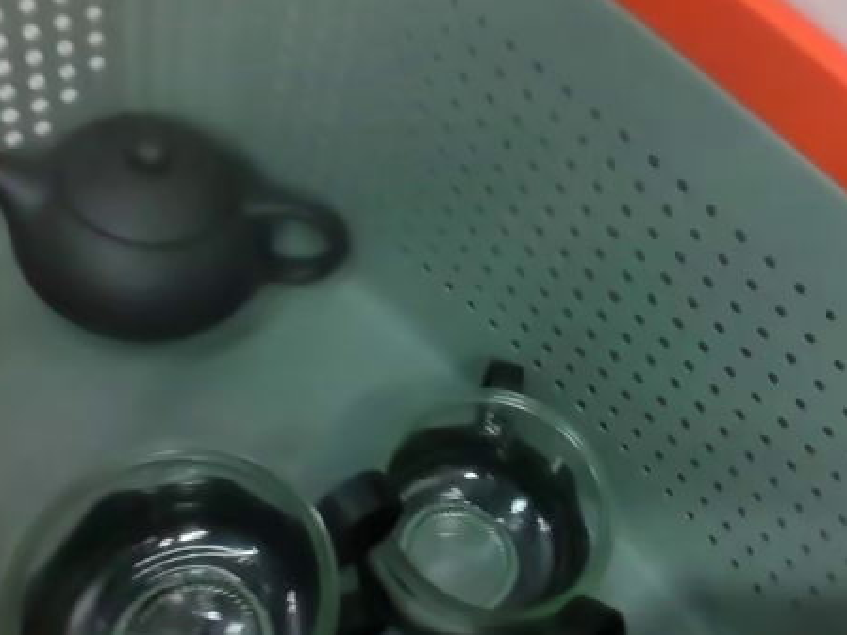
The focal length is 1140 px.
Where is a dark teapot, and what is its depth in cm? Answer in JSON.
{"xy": [144, 227], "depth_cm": 35.9}
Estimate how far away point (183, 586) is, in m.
0.290
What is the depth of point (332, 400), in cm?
40.2
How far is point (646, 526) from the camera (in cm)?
39.2
